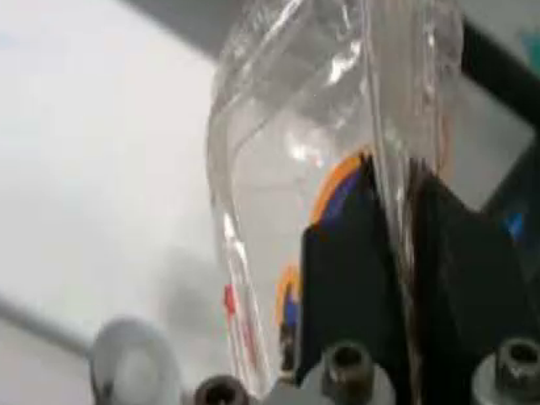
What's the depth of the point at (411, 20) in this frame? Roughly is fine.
5 in from the camera.
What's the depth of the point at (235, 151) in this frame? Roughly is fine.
7 in from the camera.
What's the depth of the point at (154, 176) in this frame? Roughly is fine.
34 in from the camera.
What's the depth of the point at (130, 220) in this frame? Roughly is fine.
37 in from the camera.
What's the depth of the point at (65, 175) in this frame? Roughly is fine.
35 in from the camera.
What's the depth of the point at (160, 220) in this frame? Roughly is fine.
36 in from the camera.
